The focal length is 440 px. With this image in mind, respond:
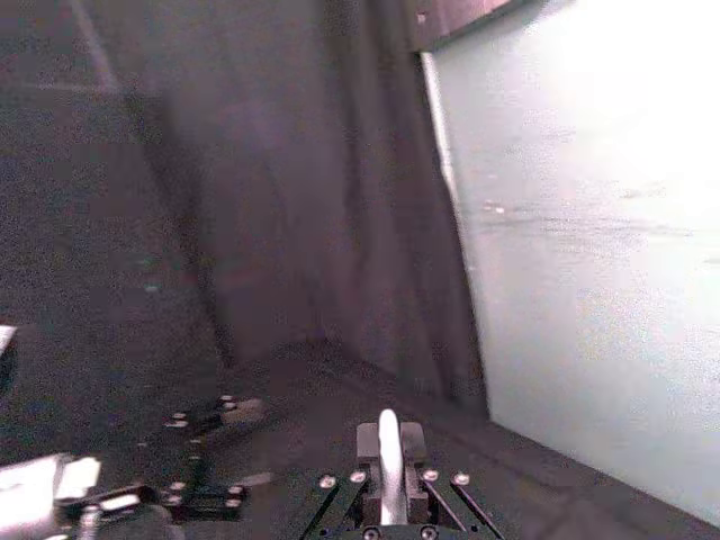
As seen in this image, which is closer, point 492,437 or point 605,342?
point 492,437

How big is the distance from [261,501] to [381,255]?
1.655ft

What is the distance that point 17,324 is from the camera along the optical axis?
0.659 metres

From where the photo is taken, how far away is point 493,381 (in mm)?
912

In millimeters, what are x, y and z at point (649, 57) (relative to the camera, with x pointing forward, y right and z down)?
(522, 345, -253)

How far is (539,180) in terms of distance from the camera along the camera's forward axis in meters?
0.690

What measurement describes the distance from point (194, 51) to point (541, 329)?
2.425 ft

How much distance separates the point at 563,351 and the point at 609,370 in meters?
0.078

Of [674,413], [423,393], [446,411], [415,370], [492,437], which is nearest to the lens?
[492,437]

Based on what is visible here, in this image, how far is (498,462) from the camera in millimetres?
429

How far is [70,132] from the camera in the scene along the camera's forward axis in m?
0.649

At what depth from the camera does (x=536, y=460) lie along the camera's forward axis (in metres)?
0.420

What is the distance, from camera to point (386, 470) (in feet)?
0.475

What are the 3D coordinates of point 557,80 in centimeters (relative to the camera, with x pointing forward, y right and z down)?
(61.9, 27.8, -26.8)

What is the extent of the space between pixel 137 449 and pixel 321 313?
0.529 m

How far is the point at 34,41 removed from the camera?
61.4 cm

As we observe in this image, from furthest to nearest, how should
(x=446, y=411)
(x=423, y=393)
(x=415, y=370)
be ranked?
(x=415, y=370), (x=423, y=393), (x=446, y=411)

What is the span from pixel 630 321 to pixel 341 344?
1.650 ft

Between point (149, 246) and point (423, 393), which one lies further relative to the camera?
point (149, 246)

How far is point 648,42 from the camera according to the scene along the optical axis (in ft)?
1.699

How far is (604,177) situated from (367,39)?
1.483 feet

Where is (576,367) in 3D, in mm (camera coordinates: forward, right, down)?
(739, 364, 162)

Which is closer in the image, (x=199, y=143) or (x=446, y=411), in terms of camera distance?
(x=446, y=411)
